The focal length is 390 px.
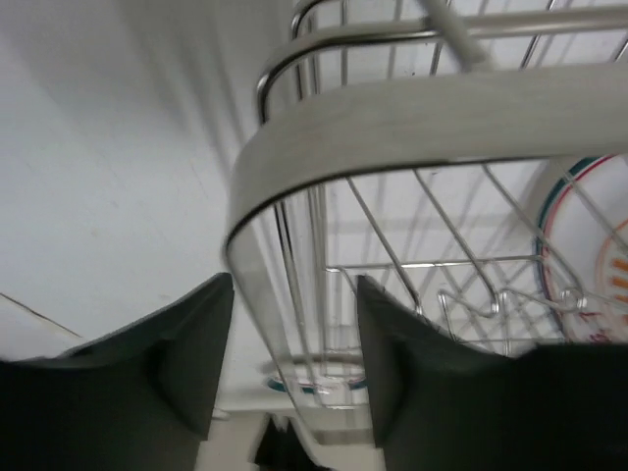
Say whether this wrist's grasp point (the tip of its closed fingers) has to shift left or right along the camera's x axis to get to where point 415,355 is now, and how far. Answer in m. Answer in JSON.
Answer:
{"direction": "right", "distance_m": 0.025}

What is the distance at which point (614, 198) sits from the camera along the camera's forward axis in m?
0.233

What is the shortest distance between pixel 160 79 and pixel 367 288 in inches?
4.71

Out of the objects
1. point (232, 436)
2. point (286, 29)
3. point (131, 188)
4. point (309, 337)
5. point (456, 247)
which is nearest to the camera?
point (286, 29)

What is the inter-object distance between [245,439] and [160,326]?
98.4 cm

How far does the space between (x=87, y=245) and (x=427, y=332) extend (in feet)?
0.835

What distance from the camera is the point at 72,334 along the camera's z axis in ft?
1.372

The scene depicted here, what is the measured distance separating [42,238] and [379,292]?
0.805 feet

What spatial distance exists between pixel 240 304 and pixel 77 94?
23.6cm

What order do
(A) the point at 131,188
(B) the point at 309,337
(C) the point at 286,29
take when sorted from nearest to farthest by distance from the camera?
(C) the point at 286,29
(A) the point at 131,188
(B) the point at 309,337

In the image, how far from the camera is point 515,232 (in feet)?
0.863

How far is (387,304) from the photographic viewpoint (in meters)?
0.106

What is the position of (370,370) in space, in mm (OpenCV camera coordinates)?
(17, 34, 100)

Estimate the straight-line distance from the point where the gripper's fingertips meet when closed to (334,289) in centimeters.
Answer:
19.0

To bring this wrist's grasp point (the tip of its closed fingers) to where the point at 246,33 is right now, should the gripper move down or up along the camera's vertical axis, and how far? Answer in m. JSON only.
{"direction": "up", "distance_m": 0.093}

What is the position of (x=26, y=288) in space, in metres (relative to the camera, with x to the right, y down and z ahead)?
(-0.238, 0.042, 0.323)

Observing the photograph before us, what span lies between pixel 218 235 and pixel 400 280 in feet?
0.508

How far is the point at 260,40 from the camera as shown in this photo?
0.475 ft

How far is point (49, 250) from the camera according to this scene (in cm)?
27.1

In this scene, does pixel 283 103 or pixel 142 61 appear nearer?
pixel 142 61

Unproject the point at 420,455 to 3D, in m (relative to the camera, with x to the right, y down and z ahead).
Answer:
(0.020, 0.037, 0.066)

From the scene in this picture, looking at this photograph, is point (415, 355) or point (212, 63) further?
point (212, 63)

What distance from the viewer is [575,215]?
248 mm

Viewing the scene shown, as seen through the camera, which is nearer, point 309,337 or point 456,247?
point 456,247

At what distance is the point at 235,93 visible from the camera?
0.165m

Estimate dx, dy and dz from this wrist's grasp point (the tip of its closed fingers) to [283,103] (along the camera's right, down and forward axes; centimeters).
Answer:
(-0.5, -7.8, 2.4)

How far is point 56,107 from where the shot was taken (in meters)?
0.169
